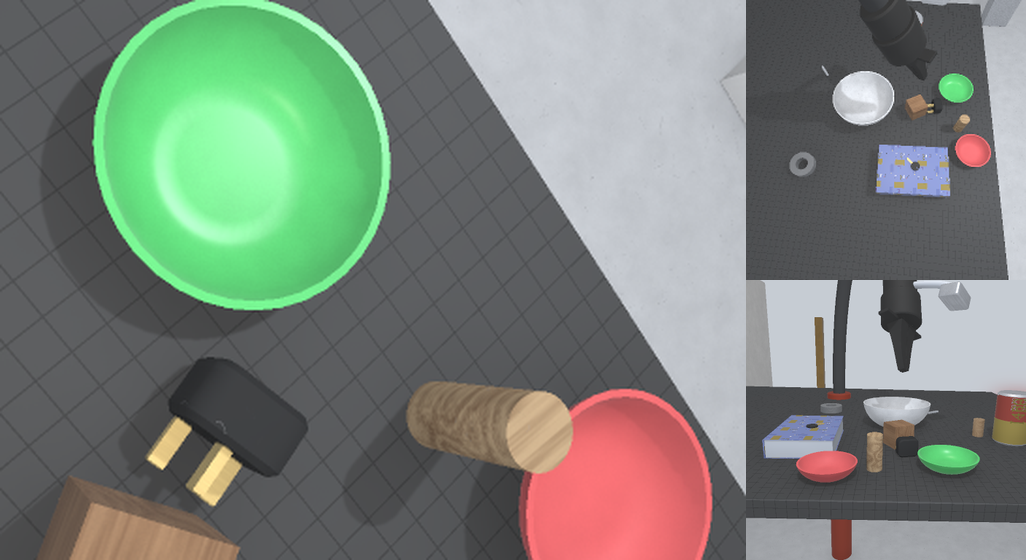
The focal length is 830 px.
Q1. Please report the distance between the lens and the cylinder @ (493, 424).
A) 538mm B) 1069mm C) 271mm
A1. C) 271mm

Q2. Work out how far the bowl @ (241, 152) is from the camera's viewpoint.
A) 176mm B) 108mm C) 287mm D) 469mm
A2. C) 287mm

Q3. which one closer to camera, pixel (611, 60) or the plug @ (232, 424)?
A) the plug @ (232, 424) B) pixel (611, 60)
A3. A) the plug @ (232, 424)

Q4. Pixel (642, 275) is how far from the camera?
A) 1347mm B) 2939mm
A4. A) 1347mm

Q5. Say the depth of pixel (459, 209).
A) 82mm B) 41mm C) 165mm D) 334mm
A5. D) 334mm

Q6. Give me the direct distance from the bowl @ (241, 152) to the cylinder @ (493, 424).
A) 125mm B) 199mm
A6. A) 125mm

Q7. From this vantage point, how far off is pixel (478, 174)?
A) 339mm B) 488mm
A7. A) 339mm

